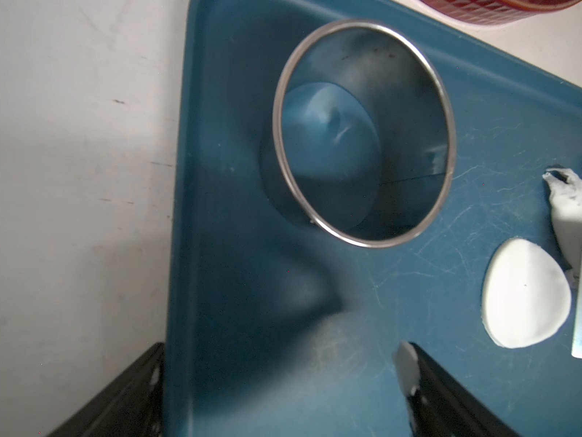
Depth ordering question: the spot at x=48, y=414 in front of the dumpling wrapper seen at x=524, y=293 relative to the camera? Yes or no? yes
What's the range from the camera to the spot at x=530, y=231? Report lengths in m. Depth: 0.177 metres.
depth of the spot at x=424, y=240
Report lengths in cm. About 14.0 centimetres from the camera.
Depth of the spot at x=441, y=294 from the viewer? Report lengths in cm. Roughly 14.6 centimetres.
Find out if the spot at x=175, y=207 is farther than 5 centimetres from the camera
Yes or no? yes
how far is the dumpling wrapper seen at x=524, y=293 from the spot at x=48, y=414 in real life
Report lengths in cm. I get 26.0 centimetres.
